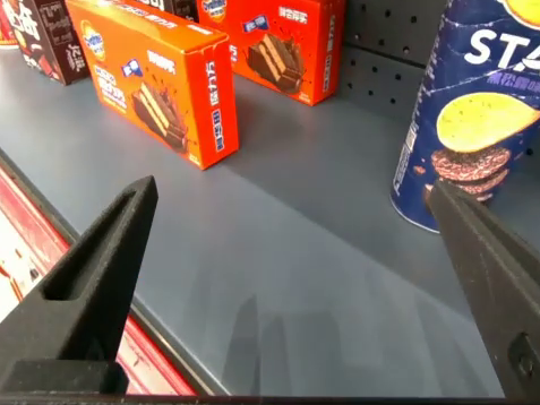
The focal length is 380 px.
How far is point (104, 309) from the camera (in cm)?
8.6
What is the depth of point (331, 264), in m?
0.263
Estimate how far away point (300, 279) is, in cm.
25.4
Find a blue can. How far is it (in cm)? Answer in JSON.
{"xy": [512, 44], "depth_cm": 19.1}
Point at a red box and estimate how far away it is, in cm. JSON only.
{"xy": [160, 65], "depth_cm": 28.9}
